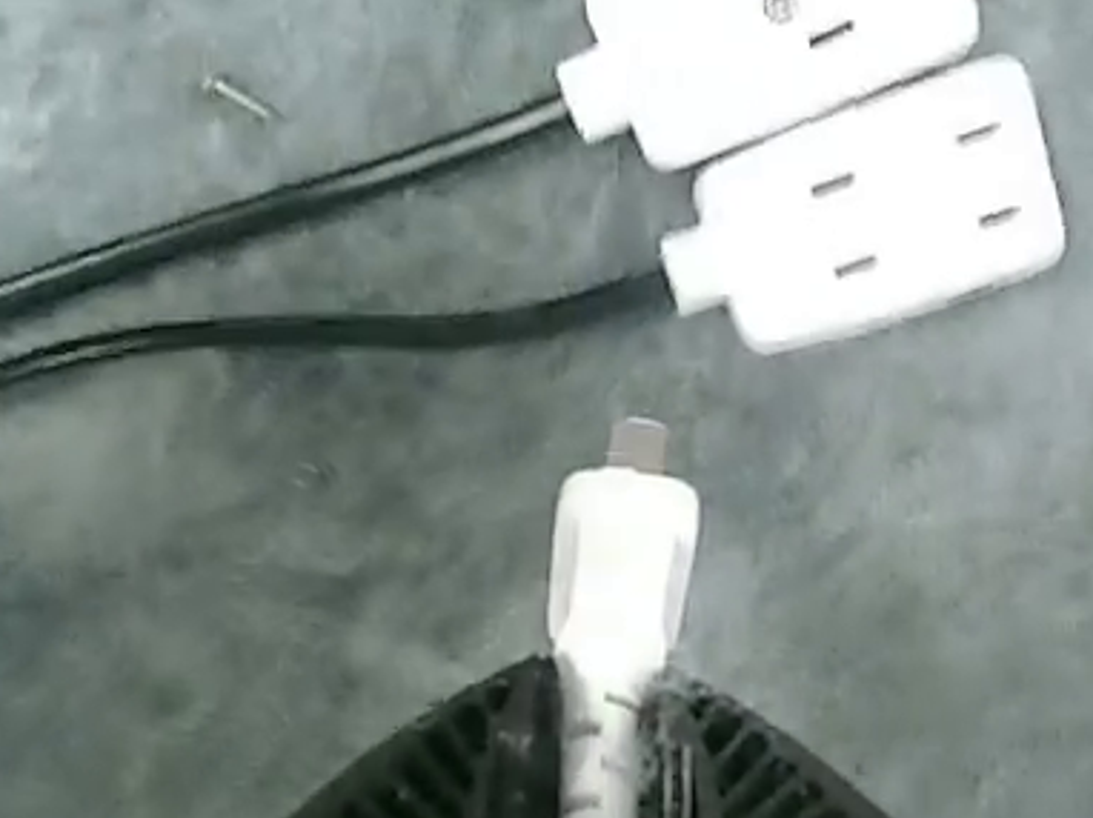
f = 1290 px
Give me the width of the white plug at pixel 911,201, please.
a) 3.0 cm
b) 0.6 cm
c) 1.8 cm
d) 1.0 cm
a

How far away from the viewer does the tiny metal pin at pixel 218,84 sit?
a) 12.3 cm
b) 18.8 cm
b

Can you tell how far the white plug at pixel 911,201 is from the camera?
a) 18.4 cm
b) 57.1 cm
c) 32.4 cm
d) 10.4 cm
a

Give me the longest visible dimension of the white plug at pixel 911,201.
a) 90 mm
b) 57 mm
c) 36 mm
b

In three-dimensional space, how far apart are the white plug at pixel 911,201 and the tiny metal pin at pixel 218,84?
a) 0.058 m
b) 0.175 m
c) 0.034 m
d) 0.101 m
d

